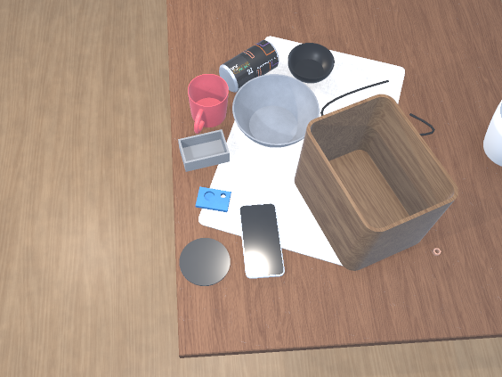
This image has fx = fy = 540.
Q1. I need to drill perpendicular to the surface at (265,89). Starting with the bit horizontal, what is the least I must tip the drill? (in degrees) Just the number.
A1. 31

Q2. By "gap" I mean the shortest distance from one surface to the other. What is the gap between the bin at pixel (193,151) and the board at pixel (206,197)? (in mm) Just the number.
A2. 45

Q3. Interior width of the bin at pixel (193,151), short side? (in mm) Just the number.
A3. 52

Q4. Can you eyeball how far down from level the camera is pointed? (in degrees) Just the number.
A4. 61

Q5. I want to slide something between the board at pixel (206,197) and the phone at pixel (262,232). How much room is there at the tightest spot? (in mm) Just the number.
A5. 22

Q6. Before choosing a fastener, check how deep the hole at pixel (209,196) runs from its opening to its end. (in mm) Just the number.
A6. 6

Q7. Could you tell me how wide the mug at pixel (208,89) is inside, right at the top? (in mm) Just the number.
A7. 82

